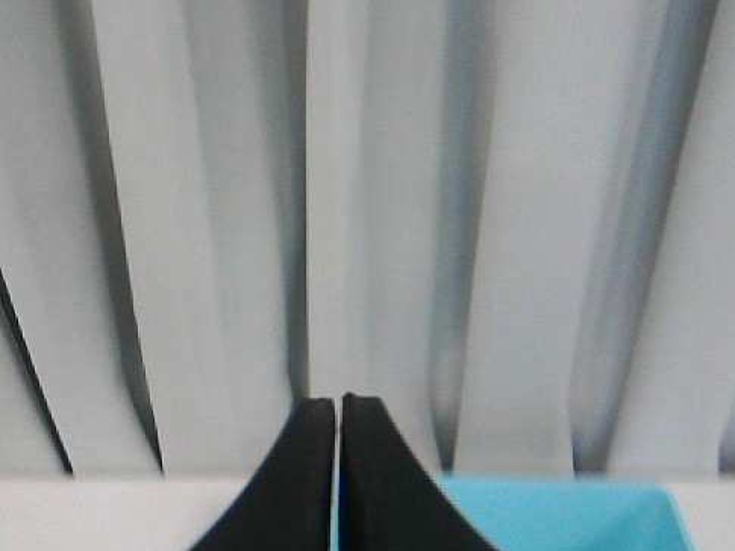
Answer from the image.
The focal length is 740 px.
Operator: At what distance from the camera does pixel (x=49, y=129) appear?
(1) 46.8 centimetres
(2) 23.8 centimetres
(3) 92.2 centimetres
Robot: (1)
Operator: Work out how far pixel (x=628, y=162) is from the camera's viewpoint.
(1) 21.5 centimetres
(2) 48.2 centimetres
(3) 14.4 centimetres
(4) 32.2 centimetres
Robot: (2)
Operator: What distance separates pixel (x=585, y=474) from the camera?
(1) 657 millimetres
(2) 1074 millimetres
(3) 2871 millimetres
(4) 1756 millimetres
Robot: (1)
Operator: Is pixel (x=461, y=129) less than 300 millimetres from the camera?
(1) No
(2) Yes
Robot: (1)
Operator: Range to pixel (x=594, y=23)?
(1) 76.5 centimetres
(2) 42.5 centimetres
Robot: (2)
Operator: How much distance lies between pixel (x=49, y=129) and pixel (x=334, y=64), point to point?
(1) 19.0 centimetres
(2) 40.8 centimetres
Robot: (1)
